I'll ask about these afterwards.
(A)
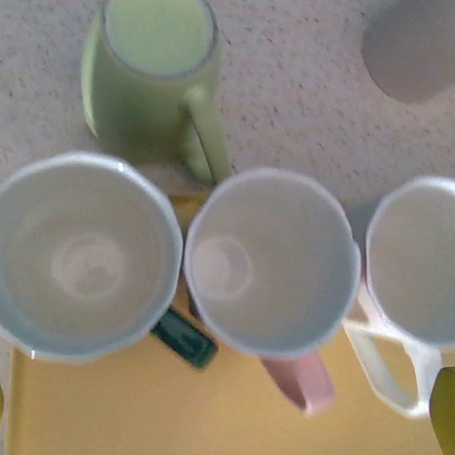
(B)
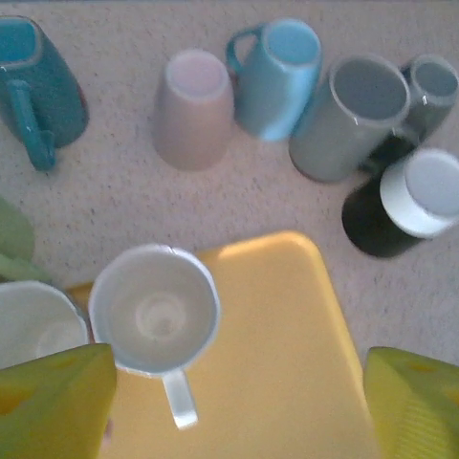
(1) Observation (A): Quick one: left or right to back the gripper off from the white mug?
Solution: Left
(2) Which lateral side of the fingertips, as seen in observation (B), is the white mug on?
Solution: Left
